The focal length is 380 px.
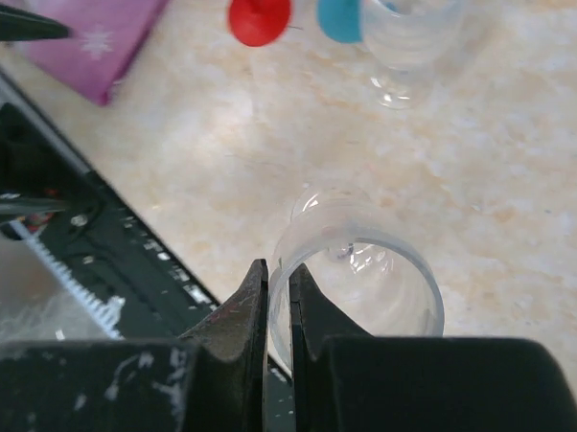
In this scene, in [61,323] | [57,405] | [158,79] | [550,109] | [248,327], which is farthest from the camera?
[61,323]

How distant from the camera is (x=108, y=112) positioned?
0.457 meters

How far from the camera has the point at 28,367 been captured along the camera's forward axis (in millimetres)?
32

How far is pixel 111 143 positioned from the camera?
0.458m

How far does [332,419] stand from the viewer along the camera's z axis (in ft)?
0.113

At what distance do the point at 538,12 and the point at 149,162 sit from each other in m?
0.433

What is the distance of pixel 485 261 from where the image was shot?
1.193 feet

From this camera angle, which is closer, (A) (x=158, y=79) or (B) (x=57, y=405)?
(B) (x=57, y=405)

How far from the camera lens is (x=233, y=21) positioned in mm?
414

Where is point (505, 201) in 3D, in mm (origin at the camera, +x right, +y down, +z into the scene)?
(210, -14, 358)

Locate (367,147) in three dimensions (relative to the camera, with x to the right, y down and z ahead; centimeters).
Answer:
(8.2, -7.0, 38.7)

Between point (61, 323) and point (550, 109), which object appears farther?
point (61, 323)

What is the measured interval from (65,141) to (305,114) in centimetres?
30.8

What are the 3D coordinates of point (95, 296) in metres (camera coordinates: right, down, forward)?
(-0.237, 0.099, 0.460)

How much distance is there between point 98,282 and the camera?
0.459 m

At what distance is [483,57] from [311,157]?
19.4 cm

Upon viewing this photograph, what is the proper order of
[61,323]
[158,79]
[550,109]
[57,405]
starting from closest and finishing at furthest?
[57,405], [550,109], [158,79], [61,323]

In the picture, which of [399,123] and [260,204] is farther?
[260,204]

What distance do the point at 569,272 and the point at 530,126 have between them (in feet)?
0.468

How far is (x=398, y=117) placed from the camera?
37.9 centimetres

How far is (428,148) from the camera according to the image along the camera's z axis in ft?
1.225

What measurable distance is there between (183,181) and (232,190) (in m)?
0.061

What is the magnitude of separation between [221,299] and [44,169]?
26.9 centimetres
